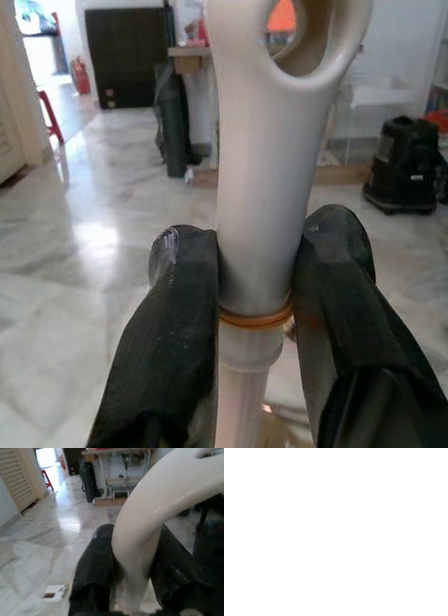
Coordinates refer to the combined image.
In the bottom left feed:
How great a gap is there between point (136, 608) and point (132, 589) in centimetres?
3.2

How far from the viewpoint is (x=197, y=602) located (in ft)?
0.23

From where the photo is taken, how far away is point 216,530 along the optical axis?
0.93 m

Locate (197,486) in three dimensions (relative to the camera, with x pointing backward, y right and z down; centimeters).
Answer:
(-6.3, 3.9, -2.0)

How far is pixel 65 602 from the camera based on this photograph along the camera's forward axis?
2.966ft

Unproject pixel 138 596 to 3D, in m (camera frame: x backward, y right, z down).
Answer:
(-0.089, 0.017, 0.042)

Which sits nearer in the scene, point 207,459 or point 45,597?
point 207,459

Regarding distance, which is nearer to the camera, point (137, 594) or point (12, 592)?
point (137, 594)

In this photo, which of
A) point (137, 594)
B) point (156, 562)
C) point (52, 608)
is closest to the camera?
point (156, 562)

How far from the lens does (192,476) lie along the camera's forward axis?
6.5 cm

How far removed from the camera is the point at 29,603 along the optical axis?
91.9 centimetres

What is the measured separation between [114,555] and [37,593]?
1.13 metres

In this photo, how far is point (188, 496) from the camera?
0.215 feet

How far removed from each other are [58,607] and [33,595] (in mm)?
221

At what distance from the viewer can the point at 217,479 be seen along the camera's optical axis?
60mm

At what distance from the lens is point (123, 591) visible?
0.270 feet

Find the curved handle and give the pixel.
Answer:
(154, 514)
